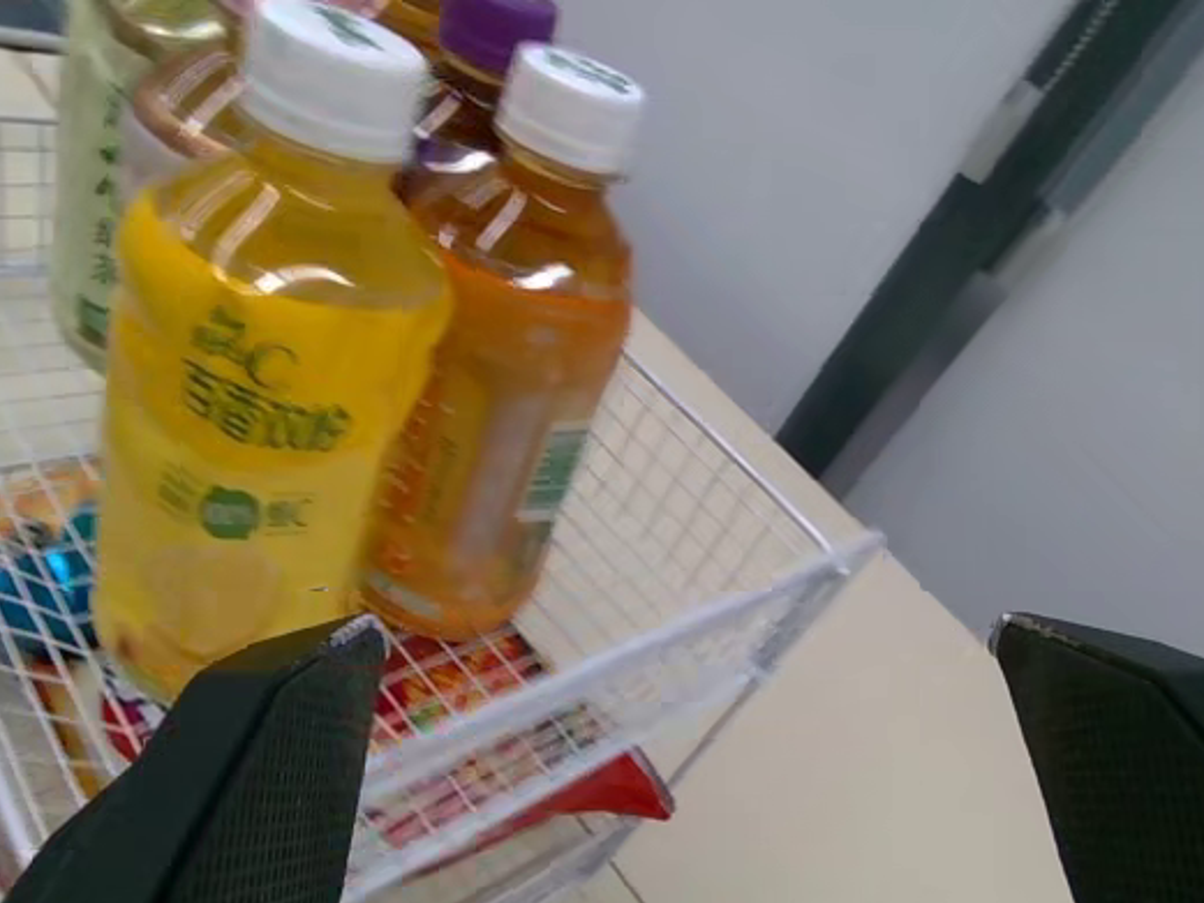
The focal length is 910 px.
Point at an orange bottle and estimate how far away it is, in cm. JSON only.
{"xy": [534, 248], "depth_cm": 21.3}
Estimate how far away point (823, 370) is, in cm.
86.7
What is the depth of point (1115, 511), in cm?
73.1
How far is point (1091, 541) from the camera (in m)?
0.75
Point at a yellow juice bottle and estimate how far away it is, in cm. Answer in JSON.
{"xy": [283, 301], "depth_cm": 15.2}
